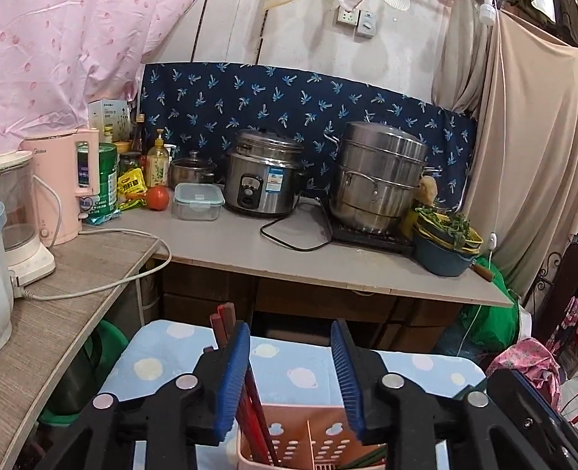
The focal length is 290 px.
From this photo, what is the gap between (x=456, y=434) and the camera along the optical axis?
0.058m

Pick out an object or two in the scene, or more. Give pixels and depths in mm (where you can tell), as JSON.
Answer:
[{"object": "rice cooker", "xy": [262, 179], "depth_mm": 872}, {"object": "counter", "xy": [241, 247], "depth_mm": 723}, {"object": "clear food box", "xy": [198, 201]}, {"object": "pink kettle", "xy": [63, 182], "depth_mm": 473}, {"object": "steel steamer pot", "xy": [377, 177], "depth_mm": 791}]

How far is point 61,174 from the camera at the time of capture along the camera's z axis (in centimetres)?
46.3

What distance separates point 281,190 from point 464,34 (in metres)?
1.121

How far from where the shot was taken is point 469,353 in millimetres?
929

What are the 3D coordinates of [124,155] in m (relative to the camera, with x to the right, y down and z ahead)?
(-0.550, -0.274, 0.831)

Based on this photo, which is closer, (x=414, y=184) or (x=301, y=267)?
(x=301, y=267)

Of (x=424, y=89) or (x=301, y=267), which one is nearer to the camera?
(x=301, y=267)

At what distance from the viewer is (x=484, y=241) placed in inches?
36.47

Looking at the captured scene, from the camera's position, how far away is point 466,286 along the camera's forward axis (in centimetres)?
77.3

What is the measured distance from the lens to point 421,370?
458 mm

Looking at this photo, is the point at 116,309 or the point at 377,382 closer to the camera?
the point at 377,382

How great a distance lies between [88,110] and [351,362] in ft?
3.663

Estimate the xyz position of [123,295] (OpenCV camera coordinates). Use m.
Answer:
(-0.413, 0.146, 0.621)

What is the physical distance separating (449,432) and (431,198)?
3.343ft

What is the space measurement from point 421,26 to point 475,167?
0.721m

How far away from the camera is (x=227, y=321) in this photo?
186 millimetres

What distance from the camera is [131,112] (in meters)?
1.033
